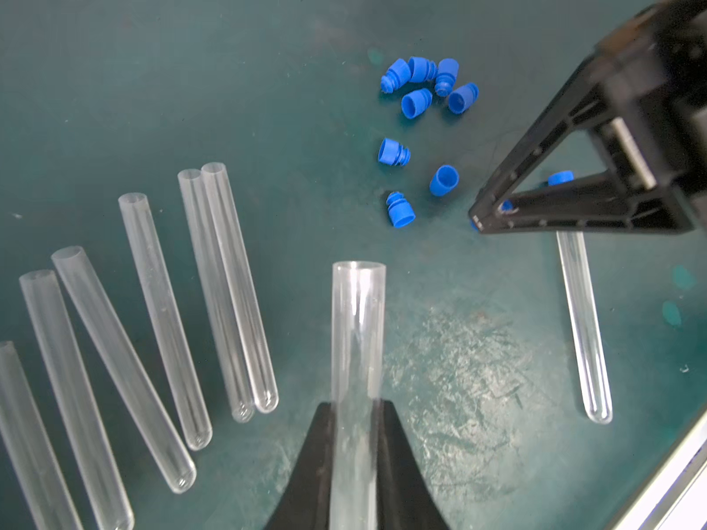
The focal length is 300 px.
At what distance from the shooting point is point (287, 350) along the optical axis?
0.615ft

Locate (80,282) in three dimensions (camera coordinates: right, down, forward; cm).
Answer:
(-16.7, 1.0, 18.1)

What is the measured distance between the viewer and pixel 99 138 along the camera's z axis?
0.195m

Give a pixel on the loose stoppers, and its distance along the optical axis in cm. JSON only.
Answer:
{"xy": [420, 68], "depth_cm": 21.1}

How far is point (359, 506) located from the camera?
2.50 inches

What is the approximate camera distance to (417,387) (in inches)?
7.56

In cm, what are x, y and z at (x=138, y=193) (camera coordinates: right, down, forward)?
(-14.0, -4.4, 19.2)

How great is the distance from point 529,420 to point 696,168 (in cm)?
16.1

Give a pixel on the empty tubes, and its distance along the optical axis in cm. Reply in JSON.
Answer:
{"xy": [154, 312], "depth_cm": 18.2}

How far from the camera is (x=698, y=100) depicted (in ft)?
0.304

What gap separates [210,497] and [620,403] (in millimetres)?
269

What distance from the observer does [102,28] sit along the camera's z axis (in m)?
0.206

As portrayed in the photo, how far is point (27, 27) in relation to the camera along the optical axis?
0.660ft

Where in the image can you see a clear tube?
[355,330]

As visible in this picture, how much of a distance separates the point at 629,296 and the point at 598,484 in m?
0.122

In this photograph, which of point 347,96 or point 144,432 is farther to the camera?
point 347,96

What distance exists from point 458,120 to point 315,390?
0.676ft

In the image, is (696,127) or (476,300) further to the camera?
(476,300)

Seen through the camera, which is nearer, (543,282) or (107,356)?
(107,356)

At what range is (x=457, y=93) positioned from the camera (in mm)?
209
